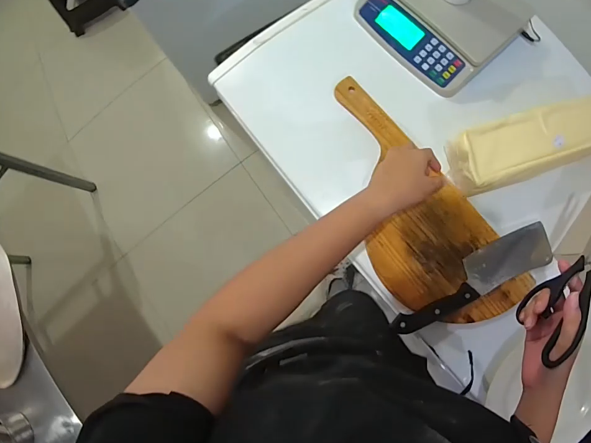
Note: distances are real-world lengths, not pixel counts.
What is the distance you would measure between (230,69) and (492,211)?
0.472 m

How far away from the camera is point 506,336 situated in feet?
1.565

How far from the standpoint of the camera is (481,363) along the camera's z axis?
1.615 feet

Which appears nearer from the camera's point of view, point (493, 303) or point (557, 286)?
point (557, 286)

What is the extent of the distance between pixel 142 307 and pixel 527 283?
1310 mm

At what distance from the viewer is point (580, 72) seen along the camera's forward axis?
1.655 feet

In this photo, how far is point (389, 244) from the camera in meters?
0.503

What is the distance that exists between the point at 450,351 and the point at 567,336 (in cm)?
24.0

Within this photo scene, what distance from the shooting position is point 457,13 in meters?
0.486

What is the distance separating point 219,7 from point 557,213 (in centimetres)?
82.6

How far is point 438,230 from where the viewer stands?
1.639 feet

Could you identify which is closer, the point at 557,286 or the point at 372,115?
the point at 557,286

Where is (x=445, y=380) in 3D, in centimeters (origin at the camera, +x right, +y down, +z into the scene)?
(21.1, 23.8, 49.3)

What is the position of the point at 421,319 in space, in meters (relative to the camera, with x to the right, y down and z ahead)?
(0.162, 0.131, 0.470)

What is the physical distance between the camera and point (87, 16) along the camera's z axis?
1.486m

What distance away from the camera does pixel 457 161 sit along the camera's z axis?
468 mm

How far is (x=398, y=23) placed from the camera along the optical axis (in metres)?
0.513

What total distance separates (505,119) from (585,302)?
0.280m

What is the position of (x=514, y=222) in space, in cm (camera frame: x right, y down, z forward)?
(32.4, 0.5, 50.2)

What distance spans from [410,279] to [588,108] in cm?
38.2
